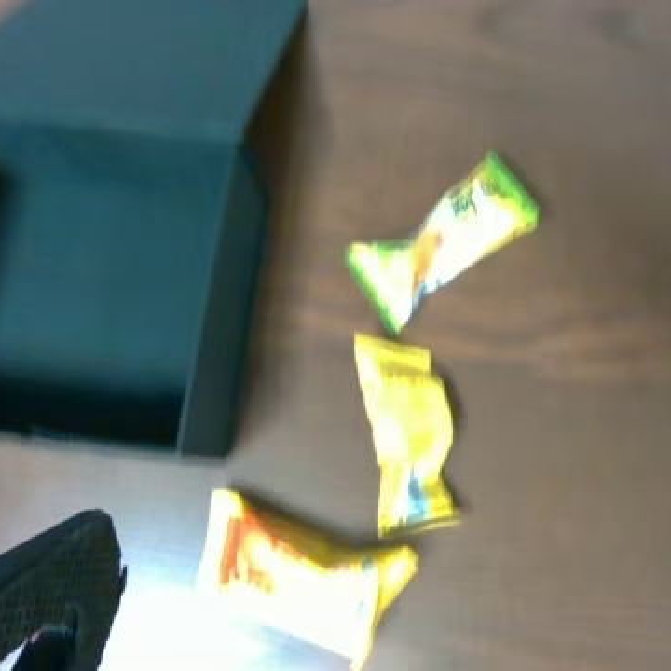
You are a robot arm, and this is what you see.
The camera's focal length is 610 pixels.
Which way should I slide the picture under the crop box to centre the green packet at 485,213, right or left? left
A puck slides from the green packet at 485,213 horizontally toward the left border of the image. Will it go over the image's central vertical line? yes
